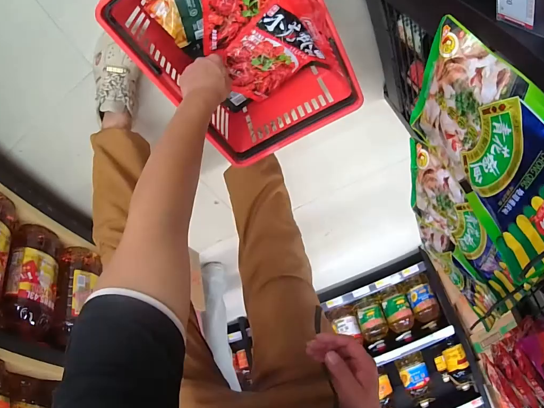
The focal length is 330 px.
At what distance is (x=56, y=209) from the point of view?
78.5 cm

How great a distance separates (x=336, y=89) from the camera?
0.605 meters

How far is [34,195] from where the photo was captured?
72.3 cm

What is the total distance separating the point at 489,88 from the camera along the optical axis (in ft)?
0.807

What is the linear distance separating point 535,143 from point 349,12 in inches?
23.46

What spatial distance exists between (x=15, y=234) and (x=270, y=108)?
2.374 feet

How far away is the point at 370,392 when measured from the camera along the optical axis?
352 mm

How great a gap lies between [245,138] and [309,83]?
0.575 ft

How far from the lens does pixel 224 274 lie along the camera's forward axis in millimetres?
1320

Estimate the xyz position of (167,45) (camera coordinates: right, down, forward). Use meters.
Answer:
(-0.184, -0.267, 0.497)

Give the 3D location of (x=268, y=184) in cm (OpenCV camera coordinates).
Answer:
(-0.9, -4.4, 75.0)

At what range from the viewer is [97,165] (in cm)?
58.2

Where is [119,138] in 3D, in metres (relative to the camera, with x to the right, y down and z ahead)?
(-0.298, -0.122, 0.579)

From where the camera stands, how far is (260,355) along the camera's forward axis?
56.7cm

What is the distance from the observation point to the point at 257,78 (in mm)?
603
